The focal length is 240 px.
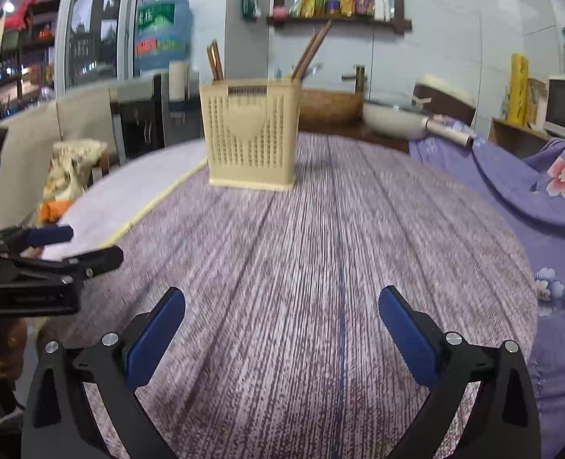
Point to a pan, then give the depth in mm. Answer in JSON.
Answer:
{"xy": [395, 120], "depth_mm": 681}

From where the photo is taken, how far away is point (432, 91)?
0.708 m

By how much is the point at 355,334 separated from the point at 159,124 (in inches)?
41.35

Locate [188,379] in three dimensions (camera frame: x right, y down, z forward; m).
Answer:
(-0.056, 0.091, 0.117)

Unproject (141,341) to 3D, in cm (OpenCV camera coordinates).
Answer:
(-4.8, 3.9, 6.6)

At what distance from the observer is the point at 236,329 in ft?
0.503

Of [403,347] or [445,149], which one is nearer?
[403,347]

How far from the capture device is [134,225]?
0.836 ft

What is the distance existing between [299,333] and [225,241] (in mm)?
125

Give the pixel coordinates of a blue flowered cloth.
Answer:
(556, 208)

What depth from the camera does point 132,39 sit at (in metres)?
0.783

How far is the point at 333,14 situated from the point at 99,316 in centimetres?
134.6

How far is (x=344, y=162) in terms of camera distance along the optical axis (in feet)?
1.547

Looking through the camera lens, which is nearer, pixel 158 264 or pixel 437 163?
pixel 158 264

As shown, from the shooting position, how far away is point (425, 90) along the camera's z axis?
732mm

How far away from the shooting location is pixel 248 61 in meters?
1.003

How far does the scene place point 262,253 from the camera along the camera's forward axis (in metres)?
0.225

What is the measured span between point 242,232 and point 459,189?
42.4 cm

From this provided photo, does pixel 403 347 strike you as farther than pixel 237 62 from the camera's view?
No
